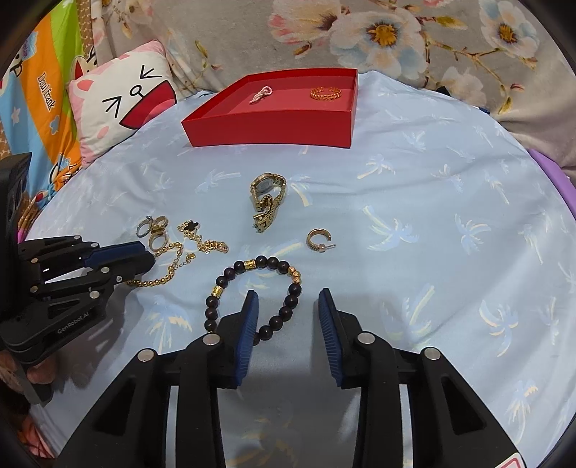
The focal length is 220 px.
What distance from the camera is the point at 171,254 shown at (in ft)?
0.548

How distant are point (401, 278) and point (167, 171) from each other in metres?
0.302

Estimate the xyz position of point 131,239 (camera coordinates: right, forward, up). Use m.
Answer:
(-0.160, 0.186, 0.002)

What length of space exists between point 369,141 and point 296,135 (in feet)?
0.303

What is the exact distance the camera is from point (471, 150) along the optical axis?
235mm

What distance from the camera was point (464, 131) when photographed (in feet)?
0.826

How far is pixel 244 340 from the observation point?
0.271ft

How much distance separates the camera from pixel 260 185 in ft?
0.631

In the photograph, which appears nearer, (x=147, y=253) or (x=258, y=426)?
(x=258, y=426)

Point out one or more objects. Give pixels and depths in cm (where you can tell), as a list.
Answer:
- gold hoop earring [319, 239]
- cartoon pillow [122, 107]: 39.4 cm
- dark bead bracelet [275, 323]
- gold watch [268, 200]: 18.1 cm

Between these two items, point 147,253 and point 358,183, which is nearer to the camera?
point 147,253

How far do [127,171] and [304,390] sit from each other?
0.405m

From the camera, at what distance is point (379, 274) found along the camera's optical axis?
137 millimetres

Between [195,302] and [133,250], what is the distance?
0.069 meters

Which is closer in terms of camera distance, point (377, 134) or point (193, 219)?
point (193, 219)

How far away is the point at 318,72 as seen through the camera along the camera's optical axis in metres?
0.349

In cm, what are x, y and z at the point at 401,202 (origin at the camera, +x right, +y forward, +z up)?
(9.9, 17.7, 3.5)

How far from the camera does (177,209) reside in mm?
205
